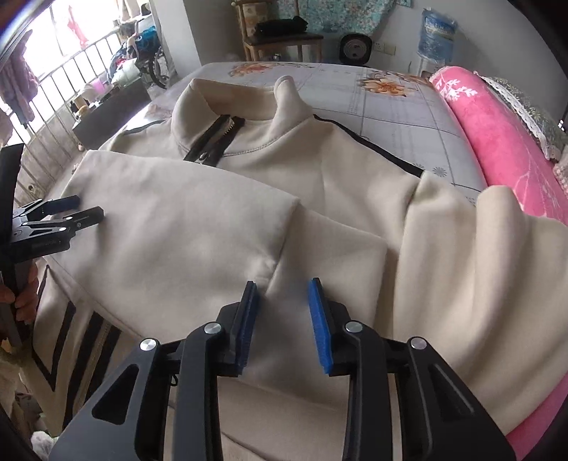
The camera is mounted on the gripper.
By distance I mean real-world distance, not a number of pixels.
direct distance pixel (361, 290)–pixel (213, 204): 114 millimeters.
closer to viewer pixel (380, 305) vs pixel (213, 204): Pixel (380, 305).
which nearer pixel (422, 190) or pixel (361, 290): Pixel (361, 290).
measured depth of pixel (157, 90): 1400 millimeters.
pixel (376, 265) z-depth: 120 millimeters.
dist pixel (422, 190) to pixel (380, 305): 98 millimeters.
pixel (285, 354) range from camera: 101 millimeters.
